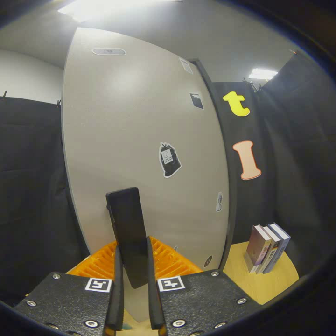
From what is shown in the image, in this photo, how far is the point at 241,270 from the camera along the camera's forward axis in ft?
1.550

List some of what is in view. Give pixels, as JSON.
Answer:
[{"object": "wooden tabletop", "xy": [269, 285]}, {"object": "dark edge strip", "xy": [232, 187]}, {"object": "orange ridged rack", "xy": [168, 261]}]

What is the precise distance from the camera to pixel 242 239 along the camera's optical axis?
3.256ft

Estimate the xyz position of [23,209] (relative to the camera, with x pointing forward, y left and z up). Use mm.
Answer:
(616, 906, -300)

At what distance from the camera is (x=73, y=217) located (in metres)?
0.947

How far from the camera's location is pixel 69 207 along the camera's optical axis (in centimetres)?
94.6

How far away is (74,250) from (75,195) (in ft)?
3.876

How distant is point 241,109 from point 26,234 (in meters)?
1.925

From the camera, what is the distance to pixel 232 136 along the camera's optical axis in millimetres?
1095

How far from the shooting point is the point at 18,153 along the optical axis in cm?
65.5

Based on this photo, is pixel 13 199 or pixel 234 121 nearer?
pixel 13 199

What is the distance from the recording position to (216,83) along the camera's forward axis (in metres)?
1.137

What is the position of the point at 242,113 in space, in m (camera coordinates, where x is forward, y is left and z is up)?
(1.080, -0.633, 0.504)

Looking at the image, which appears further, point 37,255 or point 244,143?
point 244,143

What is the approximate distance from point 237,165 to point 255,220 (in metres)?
0.512

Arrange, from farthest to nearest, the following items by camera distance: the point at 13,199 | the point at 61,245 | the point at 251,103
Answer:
the point at 251,103
the point at 61,245
the point at 13,199

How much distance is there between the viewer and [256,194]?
100.4 centimetres

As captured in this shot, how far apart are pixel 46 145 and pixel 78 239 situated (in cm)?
89.7
